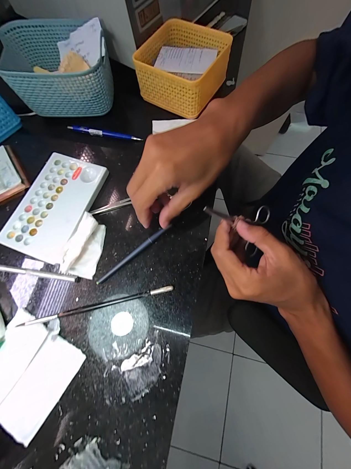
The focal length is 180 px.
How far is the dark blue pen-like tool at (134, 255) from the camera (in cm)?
23.7
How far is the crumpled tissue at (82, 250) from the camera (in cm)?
23.5
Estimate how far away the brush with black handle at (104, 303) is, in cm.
21.9
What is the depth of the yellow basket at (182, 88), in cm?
32.1
